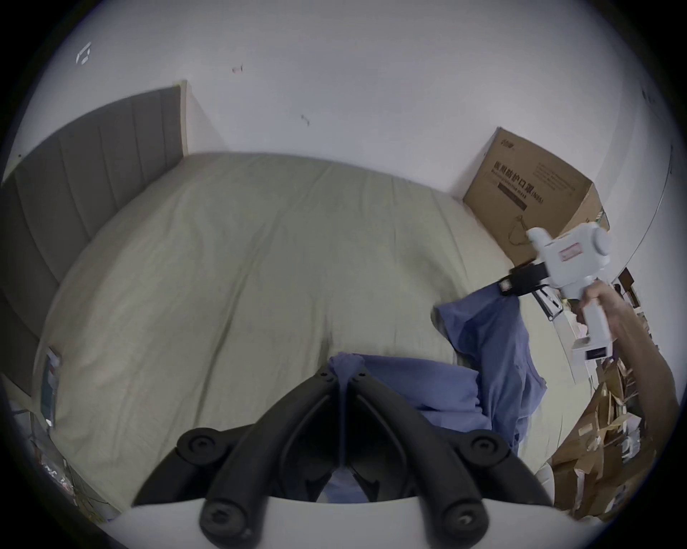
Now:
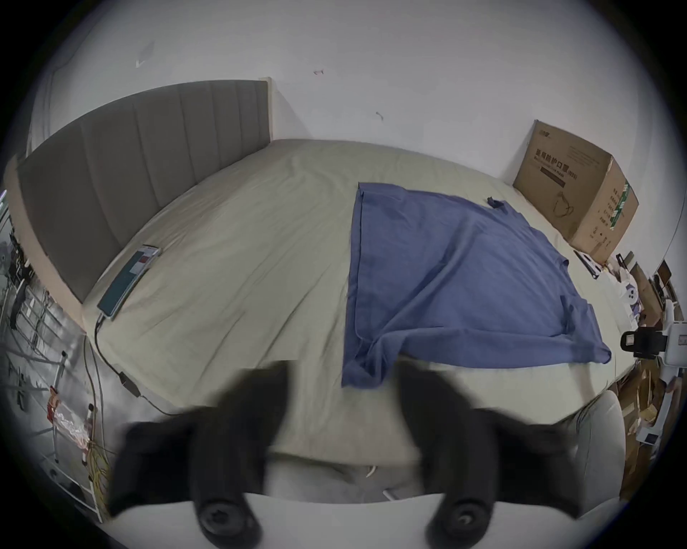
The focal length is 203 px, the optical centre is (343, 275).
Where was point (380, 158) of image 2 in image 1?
[292, 182]
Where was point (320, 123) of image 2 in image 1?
[237, 132]
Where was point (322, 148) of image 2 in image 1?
[228, 170]
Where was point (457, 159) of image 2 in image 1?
[398, 171]
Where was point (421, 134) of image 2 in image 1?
[355, 143]
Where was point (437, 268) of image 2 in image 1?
hidden
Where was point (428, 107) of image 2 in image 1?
[367, 110]
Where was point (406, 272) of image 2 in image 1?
hidden
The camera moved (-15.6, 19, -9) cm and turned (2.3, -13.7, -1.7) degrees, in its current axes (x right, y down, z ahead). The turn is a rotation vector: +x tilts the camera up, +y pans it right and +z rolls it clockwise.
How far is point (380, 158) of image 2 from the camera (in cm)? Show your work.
Same point in image 1: (292, 182)
Lens distortion: too large to triangulate
Depth by eye ≈ 70.9 cm
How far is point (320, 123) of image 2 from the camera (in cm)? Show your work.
Same point in image 1: (237, 132)
Lens distortion: too large to triangulate
Depth by eye ≈ 88.1 cm
